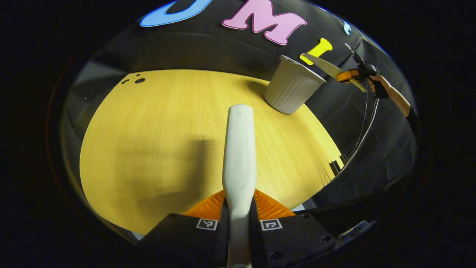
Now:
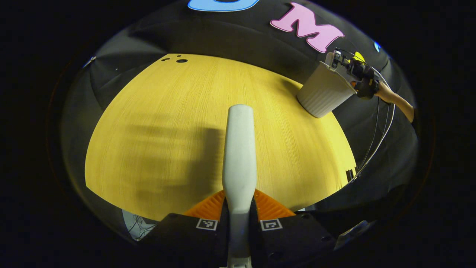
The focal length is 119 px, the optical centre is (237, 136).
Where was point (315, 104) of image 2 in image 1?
[284, 101]
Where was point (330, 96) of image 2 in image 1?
[299, 89]
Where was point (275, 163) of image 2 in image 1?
hidden
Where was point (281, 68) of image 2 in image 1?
[243, 68]
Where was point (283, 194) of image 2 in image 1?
hidden
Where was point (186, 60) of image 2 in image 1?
[144, 79]
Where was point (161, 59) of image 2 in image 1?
[121, 82]
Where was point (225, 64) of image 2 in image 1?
[184, 76]
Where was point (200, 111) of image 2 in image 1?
[158, 135]
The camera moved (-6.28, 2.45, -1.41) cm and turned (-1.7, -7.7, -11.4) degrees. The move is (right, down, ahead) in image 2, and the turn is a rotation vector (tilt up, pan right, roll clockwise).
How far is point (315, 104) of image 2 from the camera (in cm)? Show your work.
In image 1: (284, 101)
Lens distortion: too large to triangulate
Depth ≈ 42.6 cm
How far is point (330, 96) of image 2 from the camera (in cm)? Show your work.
In image 1: (299, 89)
Lens distortion: too large to triangulate
Depth ≈ 34.9 cm
